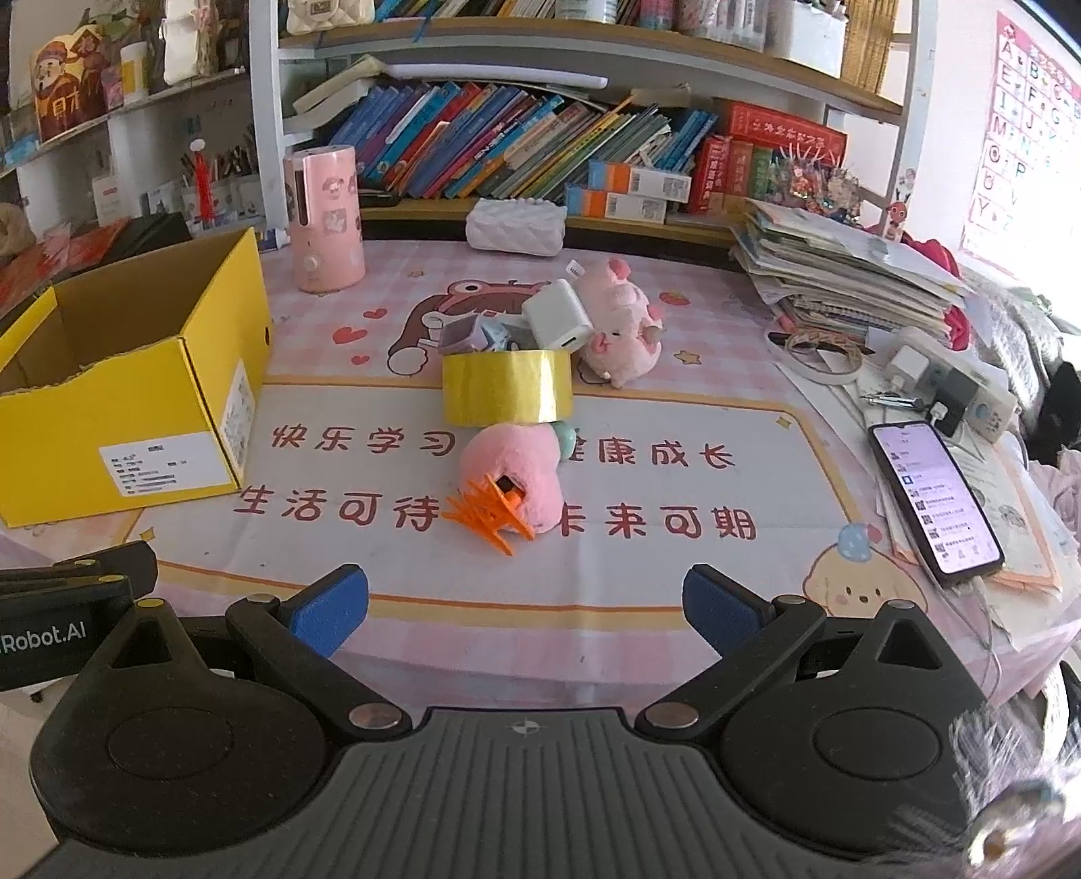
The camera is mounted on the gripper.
(1) Would a gripper starting at the left edge of the image have more or less risk of hitting the yellow cardboard box at (133, 370) than one at the right edge?
Solution: More.
(2) Suppose the robot picks up the pink plush toy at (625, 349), then the pink cylinder at (321, 178). Which way does its hand move between the picks, left or right?
Solution: Left.
(3) Looking at this photo, which side of the pink cylinder at (321, 178) holds the white quilted pouch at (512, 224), right or left?
Solution: Right.
